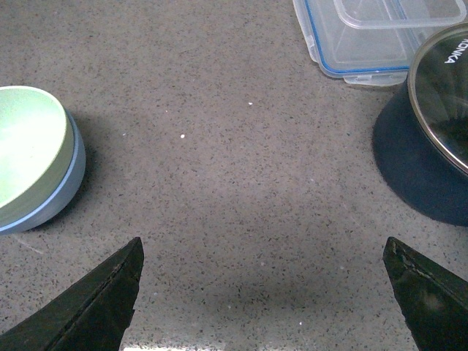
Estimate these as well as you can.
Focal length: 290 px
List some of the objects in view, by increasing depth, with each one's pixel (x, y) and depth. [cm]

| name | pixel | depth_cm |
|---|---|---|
| blue bowl | [68, 187] | 23.9 |
| dark blue pot | [410, 164] | 24.9 |
| light green bowl | [36, 139] | 28.7 |

